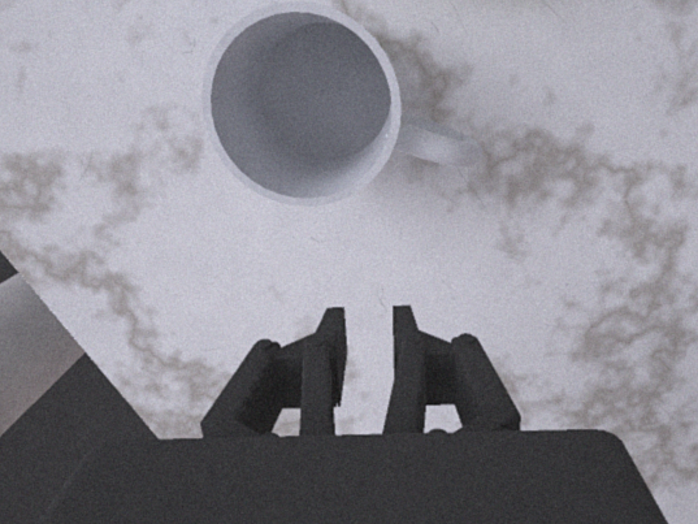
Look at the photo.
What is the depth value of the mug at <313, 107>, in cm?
Somewhere near 25.0 cm.
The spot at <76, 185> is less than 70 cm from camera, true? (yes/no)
yes
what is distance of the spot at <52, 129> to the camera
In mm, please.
267 mm, roughly.
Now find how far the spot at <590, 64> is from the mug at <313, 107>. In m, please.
Around 0.128 m.
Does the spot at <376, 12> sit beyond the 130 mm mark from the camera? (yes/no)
yes
